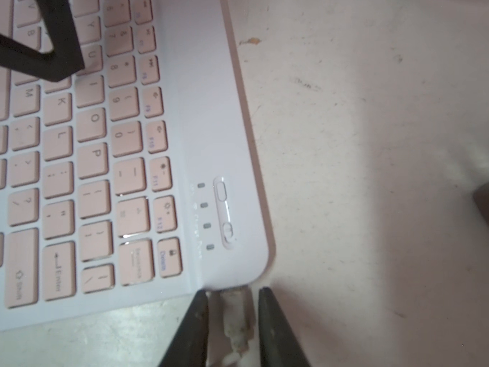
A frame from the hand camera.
the white plug located at 235,317 depth from viewpoint:
0.093 metres.
the white plug located at 235,317 grasp width:
0.011 metres.
the white plug located at 235,317 / the pink keyboard located at 201,98 distance:
0.089 metres.
